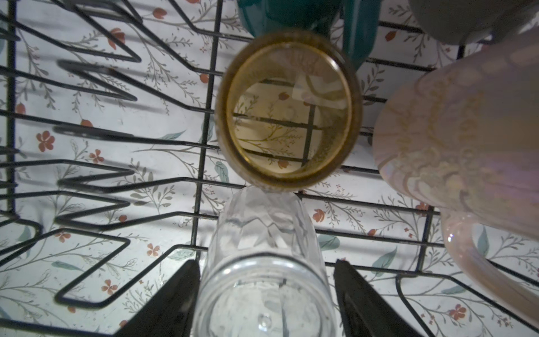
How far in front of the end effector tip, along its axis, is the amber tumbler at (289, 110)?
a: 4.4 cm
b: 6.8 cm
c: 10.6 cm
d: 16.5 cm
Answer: c
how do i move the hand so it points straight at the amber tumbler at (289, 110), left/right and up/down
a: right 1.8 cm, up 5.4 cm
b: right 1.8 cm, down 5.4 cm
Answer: a
